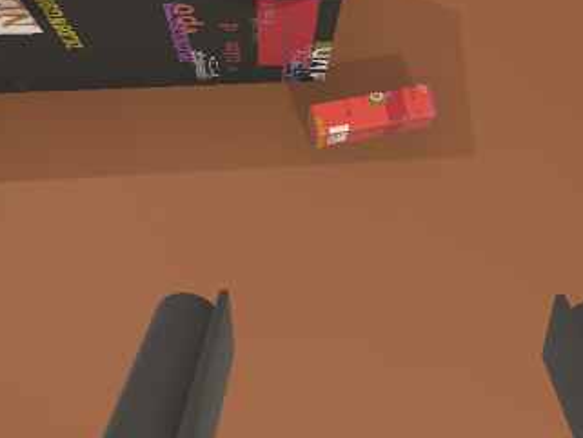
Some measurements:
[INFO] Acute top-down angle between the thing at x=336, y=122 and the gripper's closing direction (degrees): 14°
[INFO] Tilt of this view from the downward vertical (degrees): 11°
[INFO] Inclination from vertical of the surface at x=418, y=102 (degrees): 90°
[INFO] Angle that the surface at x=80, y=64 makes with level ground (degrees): 90°
